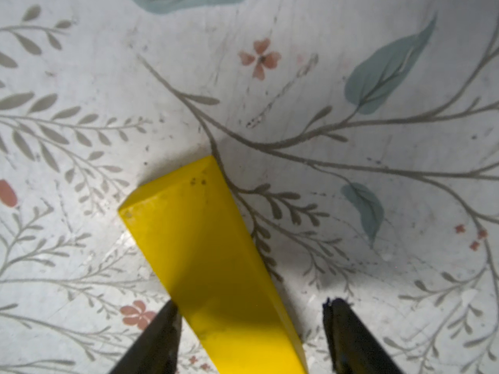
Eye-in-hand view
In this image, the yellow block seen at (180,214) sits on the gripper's left.
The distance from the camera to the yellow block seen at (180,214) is 7.4 centimetres.
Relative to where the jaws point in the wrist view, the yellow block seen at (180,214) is 4.3 centimetres up.
